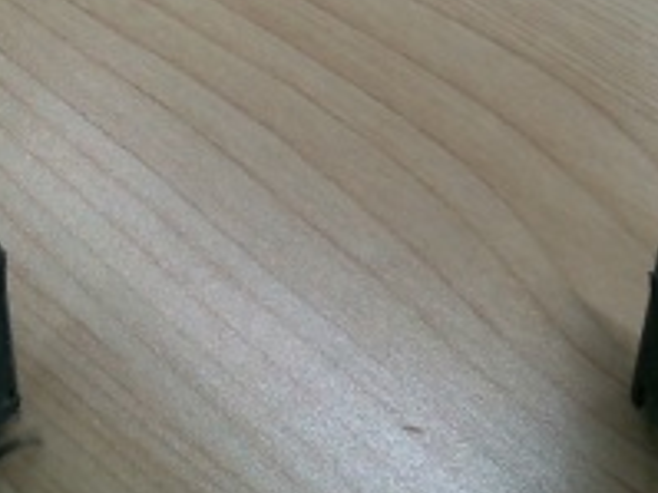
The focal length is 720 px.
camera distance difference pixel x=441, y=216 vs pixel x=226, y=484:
2cm
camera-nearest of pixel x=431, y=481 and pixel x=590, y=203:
pixel x=431, y=481
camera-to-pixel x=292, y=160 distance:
12cm
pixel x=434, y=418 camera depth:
10cm
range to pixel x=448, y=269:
11cm
